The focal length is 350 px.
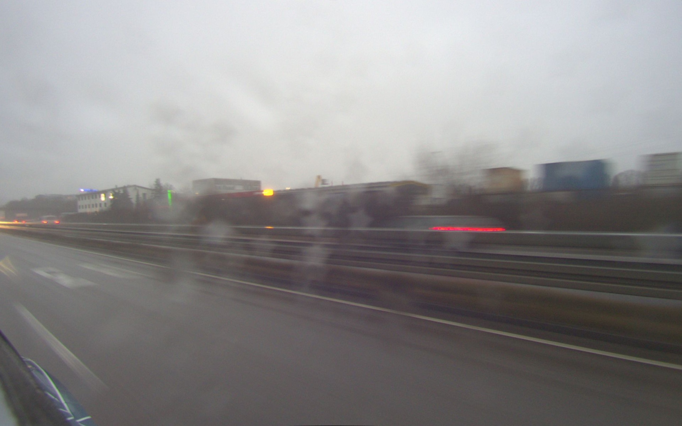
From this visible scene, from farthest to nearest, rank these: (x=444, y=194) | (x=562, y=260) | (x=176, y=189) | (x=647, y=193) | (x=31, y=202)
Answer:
(x=176, y=189) → (x=444, y=194) → (x=647, y=193) → (x=562, y=260) → (x=31, y=202)

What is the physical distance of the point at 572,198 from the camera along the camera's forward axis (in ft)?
65.6

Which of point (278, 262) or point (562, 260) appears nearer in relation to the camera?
point (562, 260)

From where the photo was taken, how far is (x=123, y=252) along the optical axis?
14661 mm

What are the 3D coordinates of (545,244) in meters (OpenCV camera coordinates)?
(2.99, 0.45, 5.04)

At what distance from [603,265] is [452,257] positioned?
1974 mm

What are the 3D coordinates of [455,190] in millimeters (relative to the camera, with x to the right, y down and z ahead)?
(7245, -1261, 21451)

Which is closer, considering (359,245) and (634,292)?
(634,292)

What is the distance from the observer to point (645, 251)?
4432mm

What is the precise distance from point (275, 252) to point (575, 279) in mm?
6083

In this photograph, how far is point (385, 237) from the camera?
678 centimetres

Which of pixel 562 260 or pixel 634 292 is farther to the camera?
pixel 562 260

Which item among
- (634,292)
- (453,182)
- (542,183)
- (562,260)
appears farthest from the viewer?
(542,183)

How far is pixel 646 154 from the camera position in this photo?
94.4 ft

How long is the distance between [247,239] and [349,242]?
164 inches

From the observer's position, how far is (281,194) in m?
62.5

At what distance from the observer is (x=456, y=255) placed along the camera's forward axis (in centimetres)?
643

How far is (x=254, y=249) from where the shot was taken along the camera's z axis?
30.9 feet

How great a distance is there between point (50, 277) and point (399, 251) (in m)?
8.66

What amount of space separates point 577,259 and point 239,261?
8.43 m

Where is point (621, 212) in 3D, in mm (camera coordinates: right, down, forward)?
(13235, 42, 16413)

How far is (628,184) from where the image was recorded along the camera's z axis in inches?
737

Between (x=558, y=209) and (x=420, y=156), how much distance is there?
9.26 meters
